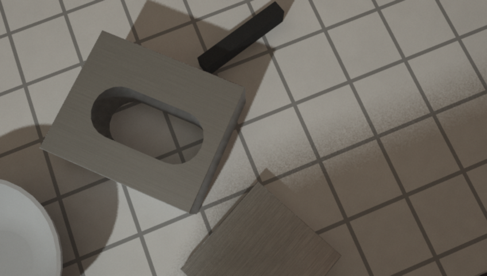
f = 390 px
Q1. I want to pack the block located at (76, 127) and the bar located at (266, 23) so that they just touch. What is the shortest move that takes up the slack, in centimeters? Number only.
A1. 1

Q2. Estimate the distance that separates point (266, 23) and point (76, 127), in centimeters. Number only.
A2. 18

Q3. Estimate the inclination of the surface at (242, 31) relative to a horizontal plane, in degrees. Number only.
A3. 0

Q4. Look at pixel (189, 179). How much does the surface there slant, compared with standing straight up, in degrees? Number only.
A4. 90

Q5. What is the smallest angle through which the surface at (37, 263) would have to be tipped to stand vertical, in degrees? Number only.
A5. 86

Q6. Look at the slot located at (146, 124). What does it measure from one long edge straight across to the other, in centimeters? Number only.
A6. 4

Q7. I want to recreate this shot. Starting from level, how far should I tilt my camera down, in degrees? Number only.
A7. 78

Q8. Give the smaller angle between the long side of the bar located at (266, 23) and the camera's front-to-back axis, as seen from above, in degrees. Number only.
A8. 56

